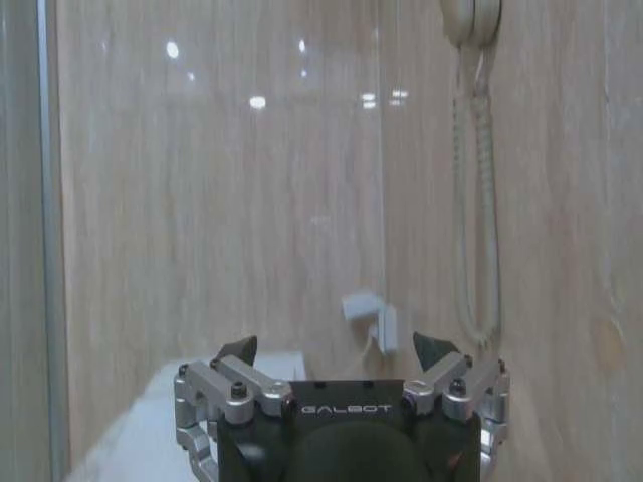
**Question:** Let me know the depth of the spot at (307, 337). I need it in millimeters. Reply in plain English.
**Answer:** In this image, the depth of the spot at (307, 337) is roughly 721 millimetres.

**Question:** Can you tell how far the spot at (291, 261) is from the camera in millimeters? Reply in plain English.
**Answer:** The depth of the spot at (291, 261) is 715 millimetres.

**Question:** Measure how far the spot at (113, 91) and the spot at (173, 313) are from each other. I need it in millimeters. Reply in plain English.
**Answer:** A straight line from the spot at (113, 91) to the spot at (173, 313) would be 385 millimetres long.

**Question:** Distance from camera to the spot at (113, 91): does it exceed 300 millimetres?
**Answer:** yes

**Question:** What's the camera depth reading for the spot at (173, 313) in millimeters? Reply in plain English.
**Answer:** The z-distance from the camera to the spot at (173, 313) is 707 millimetres.

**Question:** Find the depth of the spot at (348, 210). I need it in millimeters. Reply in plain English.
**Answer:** Along the camera's viewing axis, the spot at (348, 210) is 714 millimetres out.

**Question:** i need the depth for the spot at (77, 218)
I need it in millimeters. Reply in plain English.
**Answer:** The spot at (77, 218) is at a depth of 701 millimetres.

